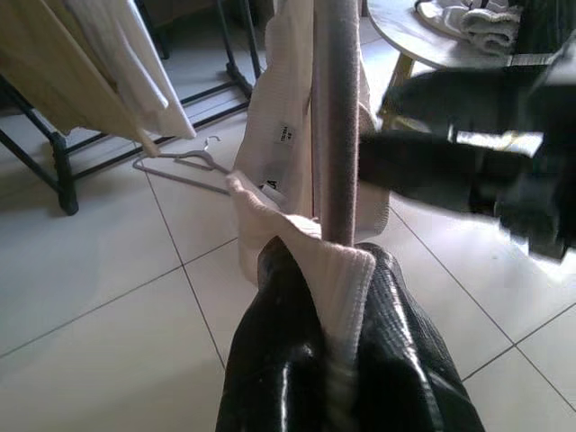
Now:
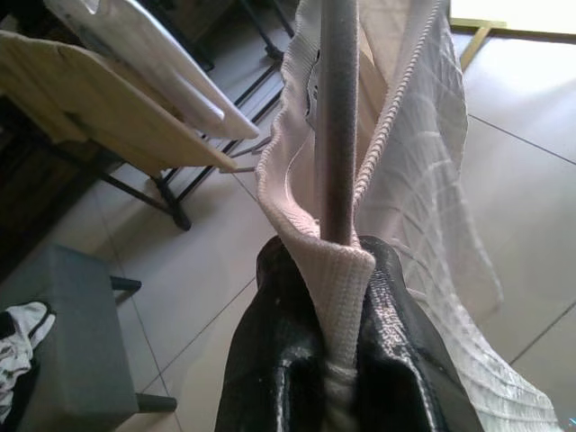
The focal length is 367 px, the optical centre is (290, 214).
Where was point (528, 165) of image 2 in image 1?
[424, 266]
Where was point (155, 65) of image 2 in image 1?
[101, 30]
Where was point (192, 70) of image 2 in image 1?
[141, 54]
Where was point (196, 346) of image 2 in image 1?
[28, 352]
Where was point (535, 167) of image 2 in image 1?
[429, 271]
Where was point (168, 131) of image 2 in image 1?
[89, 104]
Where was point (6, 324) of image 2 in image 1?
out of view
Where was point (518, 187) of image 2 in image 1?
[410, 284]
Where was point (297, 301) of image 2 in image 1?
on the gripper
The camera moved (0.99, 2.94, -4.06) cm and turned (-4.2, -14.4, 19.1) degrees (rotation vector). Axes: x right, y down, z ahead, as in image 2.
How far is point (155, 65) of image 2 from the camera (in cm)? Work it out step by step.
In image 1: (101, 30)
Lens distortion: small
Corrected for the turn = (101, 30) rotated by (4.2, 14.4, -19.1) degrees = (153, 71)
Disparity in y = 71 - 65 = 6 px, too small to triangulate
Depth by eye ≈ 82.5 cm
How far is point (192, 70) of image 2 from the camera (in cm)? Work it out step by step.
In image 1: (141, 54)
Lens distortion: small
Corrected for the turn = (141, 54) rotated by (4.2, 14.4, -19.1) degrees = (191, 77)
Disparity in y = 77 - 70 = 7 px, too small to triangulate
Depth by eye ≈ 83.3 cm
